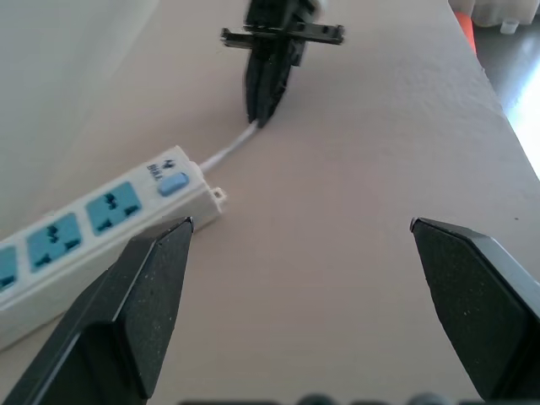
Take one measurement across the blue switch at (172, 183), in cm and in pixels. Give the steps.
True size: about 2.3 cm
Endpoints: (158, 191), (187, 175)
Size in the image = sqrt((187 - 158)^2 + (191 - 175)^2) = 33 px
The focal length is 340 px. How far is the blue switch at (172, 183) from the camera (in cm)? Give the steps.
Distance = focal length * true size / size in the image = 340 * 2.3 / 33 = 23.7 cm
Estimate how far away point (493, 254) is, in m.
0.072
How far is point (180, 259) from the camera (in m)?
0.094
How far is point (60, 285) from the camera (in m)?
0.221
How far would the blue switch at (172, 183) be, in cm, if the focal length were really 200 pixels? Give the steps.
Distance = focal length * true size / size in the image = 200 * 2.3 / 33 = 13.9 cm
